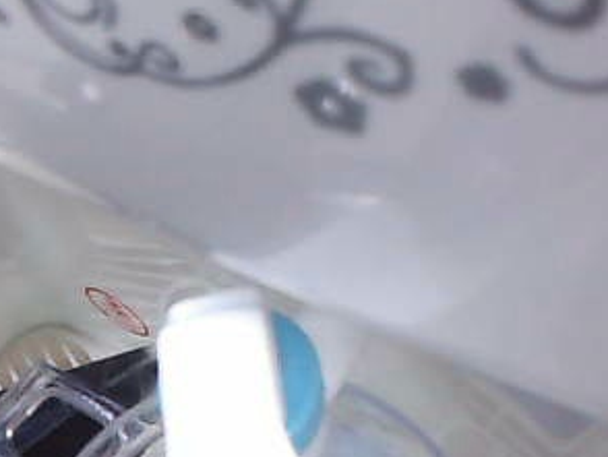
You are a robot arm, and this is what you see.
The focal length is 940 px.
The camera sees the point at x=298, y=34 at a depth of 7.0 cm.
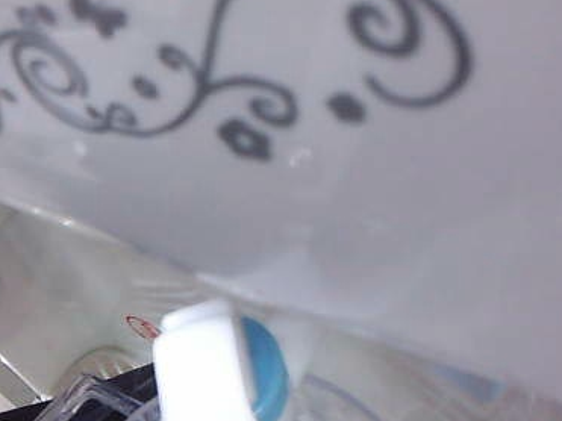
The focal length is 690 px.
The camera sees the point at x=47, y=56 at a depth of 8.0 cm.
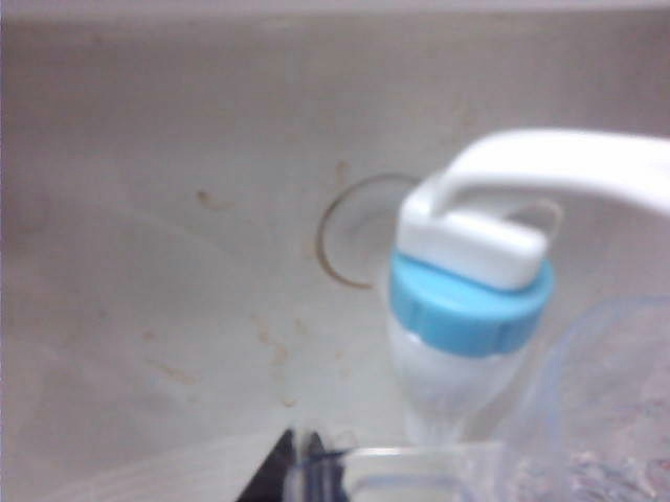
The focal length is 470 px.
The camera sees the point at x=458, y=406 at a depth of 7.9 cm.
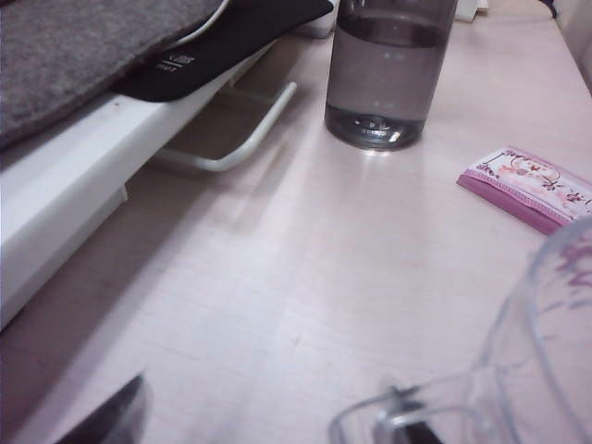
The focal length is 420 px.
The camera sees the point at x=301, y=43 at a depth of 41.3 cm.
